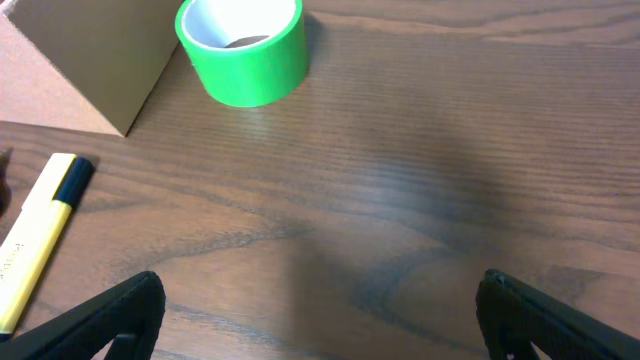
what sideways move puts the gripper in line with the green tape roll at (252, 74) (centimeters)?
4.4 cm to the left
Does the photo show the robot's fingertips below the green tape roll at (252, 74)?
yes
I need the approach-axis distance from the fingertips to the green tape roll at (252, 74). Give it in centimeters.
15.3 cm
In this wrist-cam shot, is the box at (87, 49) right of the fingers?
no
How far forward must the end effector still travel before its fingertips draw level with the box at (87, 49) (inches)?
5.3 in
